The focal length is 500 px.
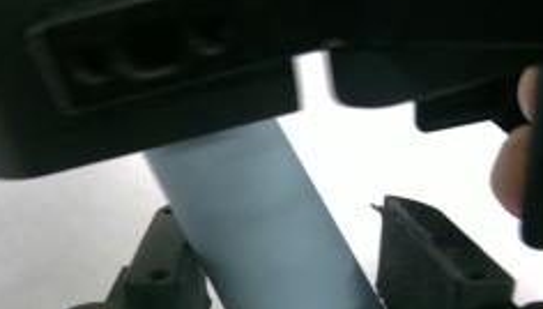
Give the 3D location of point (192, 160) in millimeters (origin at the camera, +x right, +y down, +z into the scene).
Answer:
(-14, 1, 89)

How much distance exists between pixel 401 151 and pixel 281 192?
22.8cm

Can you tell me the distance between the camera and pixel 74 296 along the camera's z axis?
13.6cm

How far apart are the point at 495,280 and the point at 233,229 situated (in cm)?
4.7

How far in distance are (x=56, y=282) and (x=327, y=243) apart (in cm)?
8.4

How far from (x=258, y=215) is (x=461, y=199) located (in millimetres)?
241

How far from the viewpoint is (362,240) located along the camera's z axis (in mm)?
227

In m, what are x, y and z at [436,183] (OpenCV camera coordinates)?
(0.098, 0.018, 0.301)

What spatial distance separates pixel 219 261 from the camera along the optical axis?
9.5 centimetres

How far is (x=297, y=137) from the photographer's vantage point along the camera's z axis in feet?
0.852

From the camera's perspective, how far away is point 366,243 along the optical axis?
0.227m

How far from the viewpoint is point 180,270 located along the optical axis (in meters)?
0.092

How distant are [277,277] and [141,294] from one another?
2.5 cm

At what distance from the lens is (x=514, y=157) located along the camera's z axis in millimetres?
78

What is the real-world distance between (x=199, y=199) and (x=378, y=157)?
0.686ft

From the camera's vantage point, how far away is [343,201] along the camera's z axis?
0.240 meters

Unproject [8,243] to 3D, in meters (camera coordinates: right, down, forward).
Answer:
(-0.075, 0.025, 0.138)

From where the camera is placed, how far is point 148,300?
87 mm
